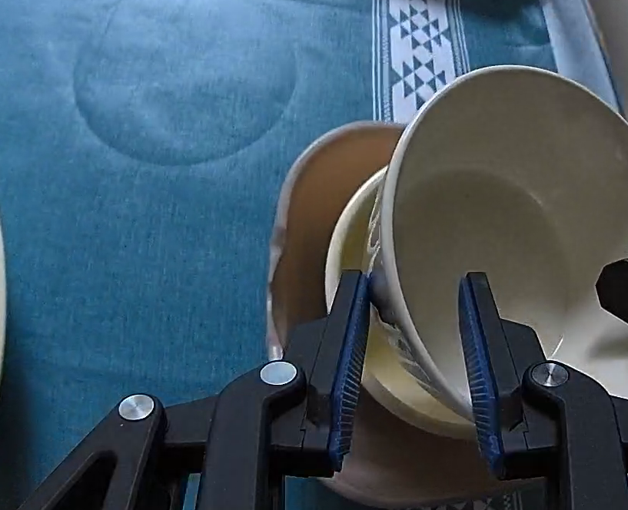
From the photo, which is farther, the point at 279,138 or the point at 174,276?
the point at 279,138

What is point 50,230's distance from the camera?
0.192m

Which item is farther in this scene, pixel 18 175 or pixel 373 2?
pixel 373 2

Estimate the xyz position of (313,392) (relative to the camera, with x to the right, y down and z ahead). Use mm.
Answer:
(-1, 25, 83)

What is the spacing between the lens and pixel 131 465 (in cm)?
6.5

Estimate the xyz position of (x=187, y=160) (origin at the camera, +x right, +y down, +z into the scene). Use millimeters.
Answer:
(-62, -43, 218)

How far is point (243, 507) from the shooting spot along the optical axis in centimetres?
5.8

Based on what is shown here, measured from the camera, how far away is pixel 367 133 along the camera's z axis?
0.189 m

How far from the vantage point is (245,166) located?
224 millimetres

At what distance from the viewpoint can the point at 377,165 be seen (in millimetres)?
190

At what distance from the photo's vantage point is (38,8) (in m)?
0.230

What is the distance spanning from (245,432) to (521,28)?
0.352m

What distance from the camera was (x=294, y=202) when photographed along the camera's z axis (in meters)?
0.170

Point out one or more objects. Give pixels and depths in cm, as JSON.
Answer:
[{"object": "white bowl", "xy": [531, 218], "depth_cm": 16.1}, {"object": "blue cloth", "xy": [146, 64], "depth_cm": 23.1}]

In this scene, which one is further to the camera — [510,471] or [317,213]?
[317,213]

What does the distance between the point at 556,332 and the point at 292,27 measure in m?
0.223

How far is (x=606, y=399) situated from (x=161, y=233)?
7.23 inches

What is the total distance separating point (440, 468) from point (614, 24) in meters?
0.909
